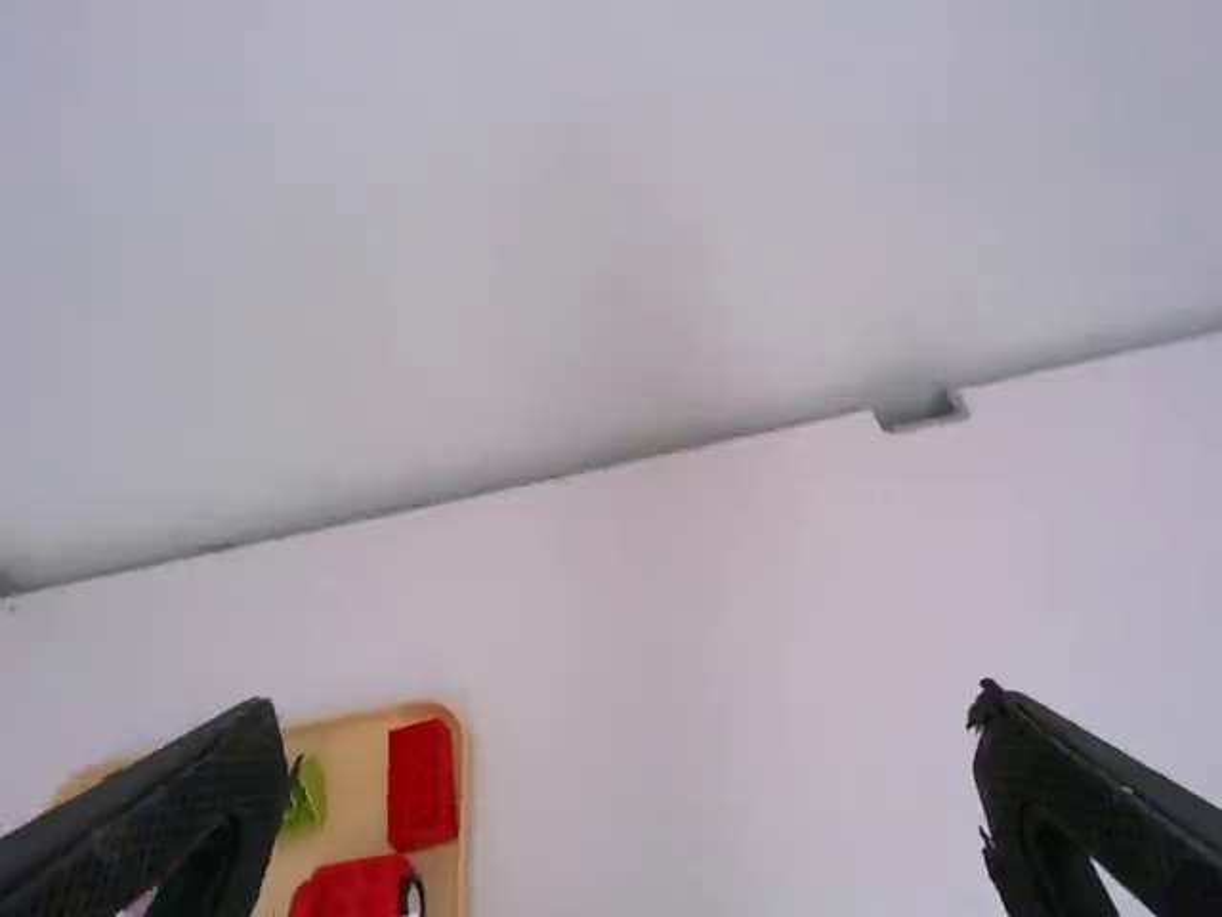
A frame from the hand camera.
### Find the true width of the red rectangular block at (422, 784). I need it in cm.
Just about 3.7 cm.

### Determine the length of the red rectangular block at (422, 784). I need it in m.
0.067 m.

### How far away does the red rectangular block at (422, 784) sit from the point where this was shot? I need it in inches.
Approximately 16.0 in.

